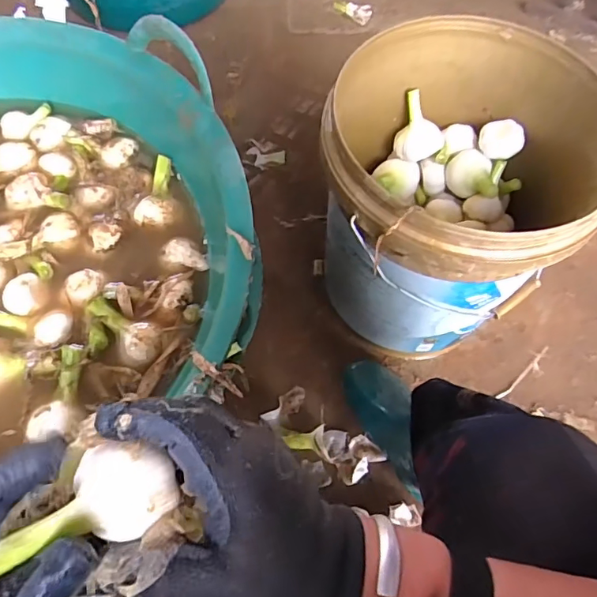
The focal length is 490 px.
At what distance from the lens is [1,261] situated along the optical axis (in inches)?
19.82

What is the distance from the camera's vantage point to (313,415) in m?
0.762

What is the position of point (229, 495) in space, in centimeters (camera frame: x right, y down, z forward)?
(-2.9, 8.4, 21.2)

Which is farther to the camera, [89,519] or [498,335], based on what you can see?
[498,335]

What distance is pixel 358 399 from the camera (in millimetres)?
734

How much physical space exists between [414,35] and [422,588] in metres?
0.581

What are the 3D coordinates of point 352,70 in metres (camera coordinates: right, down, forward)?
(0.061, -0.255, 0.549)

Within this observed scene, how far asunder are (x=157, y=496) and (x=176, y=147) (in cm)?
42.1

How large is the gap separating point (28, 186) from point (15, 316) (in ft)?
0.500

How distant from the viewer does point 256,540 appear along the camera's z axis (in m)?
0.209

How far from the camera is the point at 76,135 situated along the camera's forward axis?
22.84 inches

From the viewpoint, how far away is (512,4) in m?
1.316

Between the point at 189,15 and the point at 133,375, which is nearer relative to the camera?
the point at 133,375

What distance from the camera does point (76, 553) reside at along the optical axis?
19.4cm

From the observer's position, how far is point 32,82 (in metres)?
0.592

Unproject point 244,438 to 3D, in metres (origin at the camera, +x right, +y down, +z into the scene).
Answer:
(-0.025, 0.065, 0.228)

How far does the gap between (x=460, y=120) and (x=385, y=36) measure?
227 millimetres

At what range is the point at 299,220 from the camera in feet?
3.008

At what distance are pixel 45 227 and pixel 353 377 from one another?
0.473 meters

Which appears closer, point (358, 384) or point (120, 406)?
point (120, 406)

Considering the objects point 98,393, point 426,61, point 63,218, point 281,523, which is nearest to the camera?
point 281,523

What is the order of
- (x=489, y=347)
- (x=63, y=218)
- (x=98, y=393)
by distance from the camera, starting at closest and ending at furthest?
1. (x=98, y=393)
2. (x=63, y=218)
3. (x=489, y=347)
